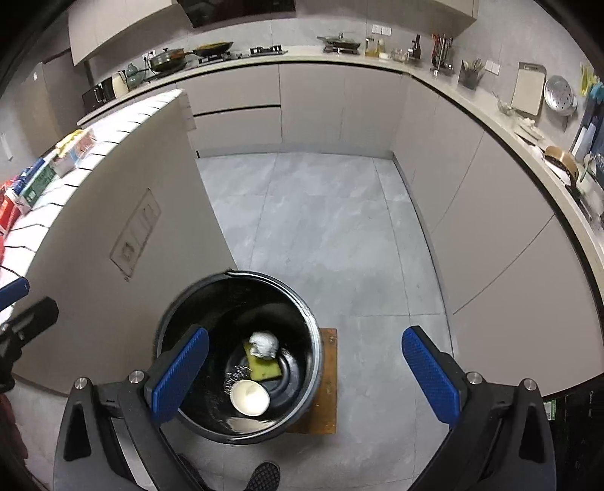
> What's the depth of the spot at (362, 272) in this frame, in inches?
43.2
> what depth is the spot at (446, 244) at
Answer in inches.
37.3
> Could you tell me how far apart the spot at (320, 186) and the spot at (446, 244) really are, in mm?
860
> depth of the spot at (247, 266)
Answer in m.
1.119
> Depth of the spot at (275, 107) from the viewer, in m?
1.355
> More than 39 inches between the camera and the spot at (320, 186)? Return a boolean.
true
